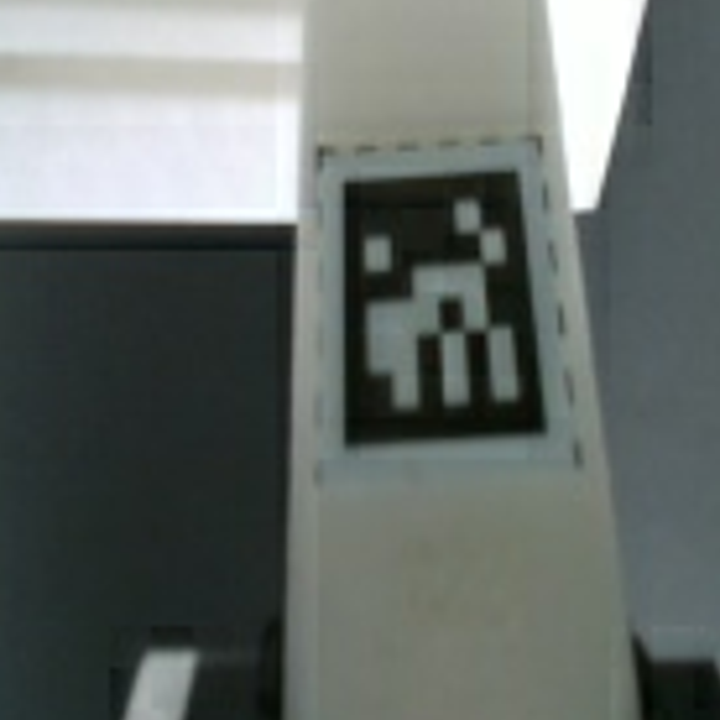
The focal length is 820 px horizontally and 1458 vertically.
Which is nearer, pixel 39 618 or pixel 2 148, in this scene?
pixel 2 148

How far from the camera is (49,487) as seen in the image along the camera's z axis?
0.267 metres

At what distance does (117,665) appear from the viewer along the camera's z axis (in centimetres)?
32.3

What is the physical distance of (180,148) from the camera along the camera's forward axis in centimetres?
16.6

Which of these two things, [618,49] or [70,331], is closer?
[618,49]

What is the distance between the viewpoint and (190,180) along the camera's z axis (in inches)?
6.66

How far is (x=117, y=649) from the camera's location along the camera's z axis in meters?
0.318

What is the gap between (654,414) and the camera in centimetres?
26.2

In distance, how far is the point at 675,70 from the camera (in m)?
0.195

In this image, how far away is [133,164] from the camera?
6.59 inches

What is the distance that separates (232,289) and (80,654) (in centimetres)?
13.4

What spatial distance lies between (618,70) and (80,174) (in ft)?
0.353

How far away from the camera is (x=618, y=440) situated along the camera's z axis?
26.8 cm

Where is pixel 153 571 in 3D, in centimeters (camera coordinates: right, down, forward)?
(-7.1, 4.1, 29.3)

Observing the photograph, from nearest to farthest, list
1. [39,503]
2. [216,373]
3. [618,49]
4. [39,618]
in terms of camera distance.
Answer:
[618,49] < [216,373] < [39,503] < [39,618]

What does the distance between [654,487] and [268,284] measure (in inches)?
5.64

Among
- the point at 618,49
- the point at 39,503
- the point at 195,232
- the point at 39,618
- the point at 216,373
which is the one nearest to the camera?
the point at 618,49

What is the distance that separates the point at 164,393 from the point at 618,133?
0.445ft

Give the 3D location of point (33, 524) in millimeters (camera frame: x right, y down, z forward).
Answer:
(-105, 30, 277)

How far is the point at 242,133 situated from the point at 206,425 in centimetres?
10.1

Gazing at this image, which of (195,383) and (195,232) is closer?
(195,232)

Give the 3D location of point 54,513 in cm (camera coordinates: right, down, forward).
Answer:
(-9.8, 2.8, 27.4)
